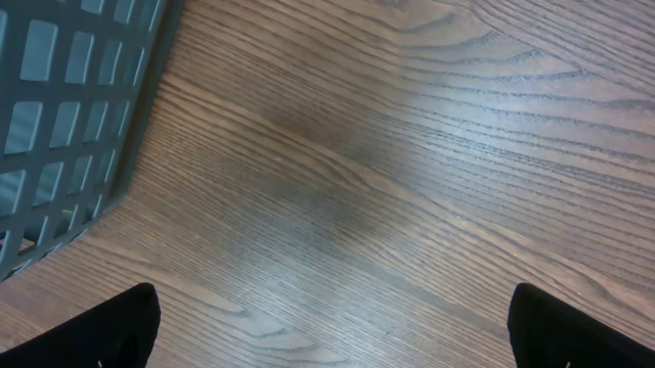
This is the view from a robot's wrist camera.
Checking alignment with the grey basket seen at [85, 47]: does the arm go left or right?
left
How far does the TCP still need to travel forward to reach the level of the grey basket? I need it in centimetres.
~10.7 cm
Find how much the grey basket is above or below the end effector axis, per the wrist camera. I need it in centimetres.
up by 6.2 cm
